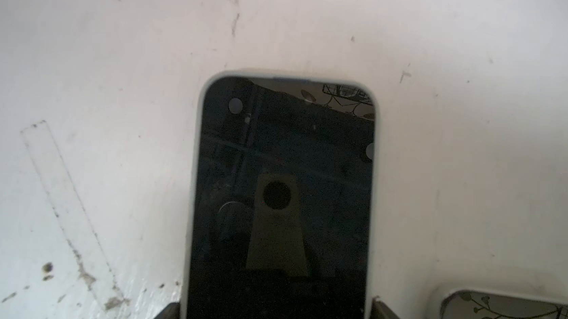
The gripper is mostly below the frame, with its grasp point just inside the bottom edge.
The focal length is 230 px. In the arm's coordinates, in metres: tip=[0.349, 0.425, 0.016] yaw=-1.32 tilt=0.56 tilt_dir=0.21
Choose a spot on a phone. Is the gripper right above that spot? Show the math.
Phone: at (274, 314)
Going straight down, the gripper lands at: (274, 316)
Gap right in the picture ~ -0.001 m
Gap up in the picture ~ 0.004 m
Picture right, in the arm's axes = (cos(yaw), sin(yaw)) = (cos(-1.32), sin(-1.32)) = (0.248, -0.969)
Picture up, in the arm's axes = (-sin(yaw), cos(yaw)) = (0.969, 0.248)
Move = gap right * picture right + gap up * picture up = -0.001 * (0.248, -0.969) + 0.004 * (0.969, 0.248) = (0.004, 0.002) m
Goal = tip + move = (0.349, 0.425) + (0.004, 0.002) = (0.353, 0.427) m
Length of the move = sqrt(0.004**2 + 0.002**2) = 0.004 m
Lined up (within 0.02 m)? 0.004 < 0.02, so yes
